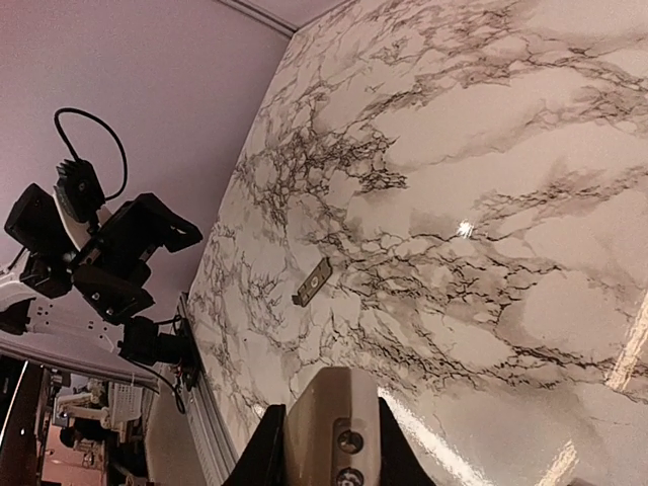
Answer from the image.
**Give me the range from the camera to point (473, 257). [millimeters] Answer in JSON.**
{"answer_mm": 214}

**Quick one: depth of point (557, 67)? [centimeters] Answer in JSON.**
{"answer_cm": 18.2}

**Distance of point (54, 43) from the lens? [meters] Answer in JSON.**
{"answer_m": 0.554}

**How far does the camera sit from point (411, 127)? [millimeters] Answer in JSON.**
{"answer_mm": 301}

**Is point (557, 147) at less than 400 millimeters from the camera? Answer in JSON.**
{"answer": true}

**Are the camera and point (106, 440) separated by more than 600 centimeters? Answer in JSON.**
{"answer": false}

